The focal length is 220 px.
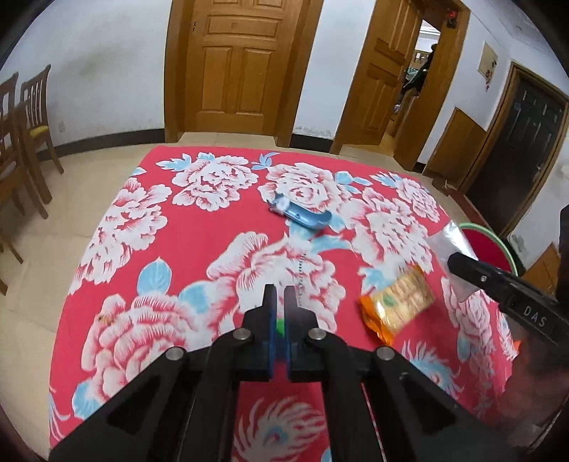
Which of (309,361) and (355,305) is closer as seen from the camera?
(309,361)

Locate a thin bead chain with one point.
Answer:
[301, 275]

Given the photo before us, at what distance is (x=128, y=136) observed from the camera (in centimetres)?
127.6

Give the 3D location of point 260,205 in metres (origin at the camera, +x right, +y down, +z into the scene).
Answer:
(-0.025, -0.034, 0.246)

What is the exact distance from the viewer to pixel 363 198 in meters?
0.300

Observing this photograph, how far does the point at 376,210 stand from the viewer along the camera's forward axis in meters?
0.287

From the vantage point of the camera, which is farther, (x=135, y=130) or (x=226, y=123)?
(x=226, y=123)

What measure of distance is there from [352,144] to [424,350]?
7.203 ft

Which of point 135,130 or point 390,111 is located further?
point 390,111

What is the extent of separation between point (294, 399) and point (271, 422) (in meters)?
0.023

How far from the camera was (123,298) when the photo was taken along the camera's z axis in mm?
139

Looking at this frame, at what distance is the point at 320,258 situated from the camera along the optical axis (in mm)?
208

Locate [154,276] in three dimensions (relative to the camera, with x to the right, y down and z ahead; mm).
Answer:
(-108, 34, 160)

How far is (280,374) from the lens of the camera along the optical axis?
12.8cm

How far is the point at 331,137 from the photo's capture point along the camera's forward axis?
1.601 meters

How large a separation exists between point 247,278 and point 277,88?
1692 millimetres

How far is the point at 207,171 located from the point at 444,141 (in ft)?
7.802

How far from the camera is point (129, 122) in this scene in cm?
120.2
